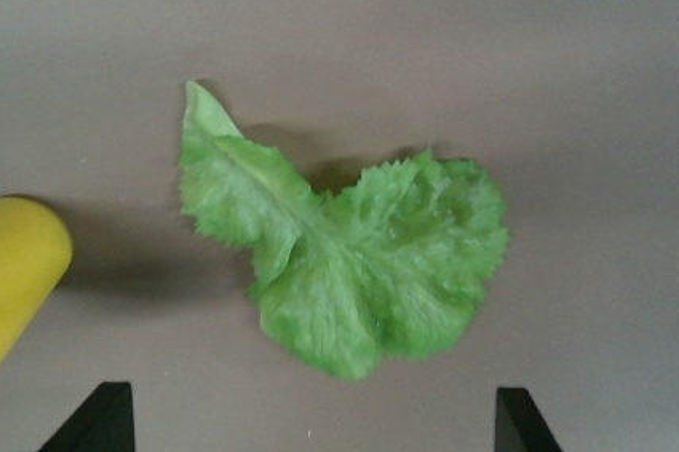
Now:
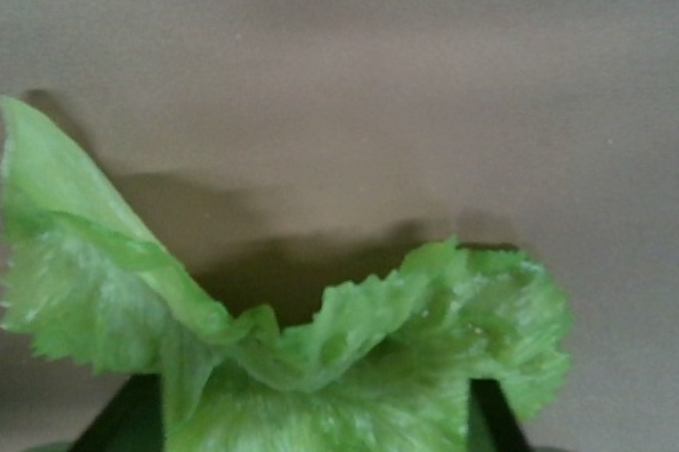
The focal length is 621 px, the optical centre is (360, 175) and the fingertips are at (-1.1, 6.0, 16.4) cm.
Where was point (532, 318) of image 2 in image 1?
[480, 200]
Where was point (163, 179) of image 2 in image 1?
[267, 127]
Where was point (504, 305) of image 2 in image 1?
[463, 193]
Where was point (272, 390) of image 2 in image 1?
[331, 252]
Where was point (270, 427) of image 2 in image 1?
[330, 277]
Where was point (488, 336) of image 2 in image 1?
[455, 214]
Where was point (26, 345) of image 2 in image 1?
[192, 225]
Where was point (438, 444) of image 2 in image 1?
[431, 290]
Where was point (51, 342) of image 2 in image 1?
[205, 224]
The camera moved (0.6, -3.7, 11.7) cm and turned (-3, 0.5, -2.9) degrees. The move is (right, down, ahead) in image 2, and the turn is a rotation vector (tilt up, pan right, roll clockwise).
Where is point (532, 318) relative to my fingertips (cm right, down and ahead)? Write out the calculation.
In image 1: (480, 200)
Lens distortion: small
Corrected for the turn = (480, 200) rotated by (3, -0.5, 2.9) degrees = (474, 173)
Disparity in y = 173 - 318 = -145 px
Pixels from centre = 173 - 175 = -2 px
Depth = (focal length * move down - pixels from centre * move ahead) / disparity = (621 * (-3.7) - (-2) * 11.7) / (-145) = (-2297.7 - (-23.4)) / (-145) = -2274.3 / (-145) = 15.7 cm
Right of the camera = (x - centre x) * depth / focal length = (532 - 360) * 15.7 / 621 = 4.3 cm
Down from the camera = (y - centre y) * depth / focal length = (318 - 175) * 15.7 / 621 = 3.6 cm
Offset = (right, down, depth) - fingertips = (4.3, 3.6, 15.7) - (-1.1, 6.0, 16.4) = (5.4, -2.4, -0.7) cm
Is that point where the fingertips would close? no
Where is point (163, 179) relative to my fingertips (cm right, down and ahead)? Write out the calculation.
In image 1: (267, 127)
Lens distortion: small
Corrected for the turn = (267, 127) rotated by (3, -0.5, 2.9) degrees = (264, 89)
Disparity in x = 264 - 163 = 101 px
Pixels from centre = 264 - 360 = -96 px
Depth = (focal length * move right - pixels from centre * move ahead) / disparity = (621 * 0.6 - (-96) * 11.7) / 101 = (372.6 - (-1123.2)) / 101 = 1495.8 / 101 = 14.8 cm
Right of the camera = (x - centre x) * depth / focal length = (163 - 360) * 14.8 / 621 = -4.7 cm
Down from the camera = (y - centre y) * depth / focal length = (179 - 175) * 14.8 / 621 = 0.1 cm
Offset = (right, down, depth) - fingertips = (-4.7, 0.1, 14.8) - (-1.1, 6.0, 16.4) = (-3.6, -5.9, -1.6) cm
Is that point where the fingertips would close? no
